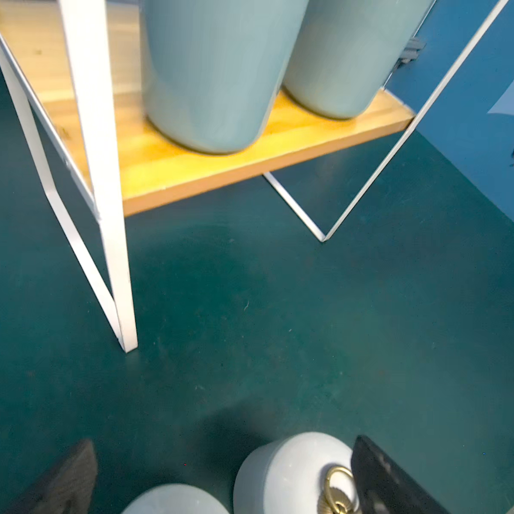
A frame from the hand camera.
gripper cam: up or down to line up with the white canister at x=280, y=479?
Down

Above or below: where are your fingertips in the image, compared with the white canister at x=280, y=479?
Above

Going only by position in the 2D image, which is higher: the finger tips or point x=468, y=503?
The finger tips

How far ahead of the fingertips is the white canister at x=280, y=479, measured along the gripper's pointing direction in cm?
Around 3.4 cm

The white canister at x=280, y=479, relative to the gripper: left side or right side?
Right

